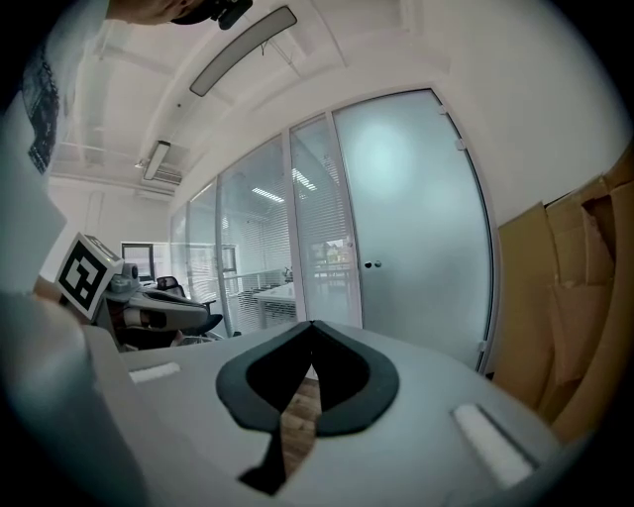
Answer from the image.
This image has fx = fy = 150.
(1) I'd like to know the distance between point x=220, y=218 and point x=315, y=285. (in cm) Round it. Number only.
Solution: 135
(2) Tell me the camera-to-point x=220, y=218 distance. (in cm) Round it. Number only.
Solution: 154
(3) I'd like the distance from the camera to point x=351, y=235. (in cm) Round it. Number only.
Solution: 93
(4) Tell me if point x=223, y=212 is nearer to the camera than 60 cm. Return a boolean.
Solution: false
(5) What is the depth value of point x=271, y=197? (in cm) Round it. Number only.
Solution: 120
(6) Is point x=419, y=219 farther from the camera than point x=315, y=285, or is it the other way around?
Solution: point x=315, y=285
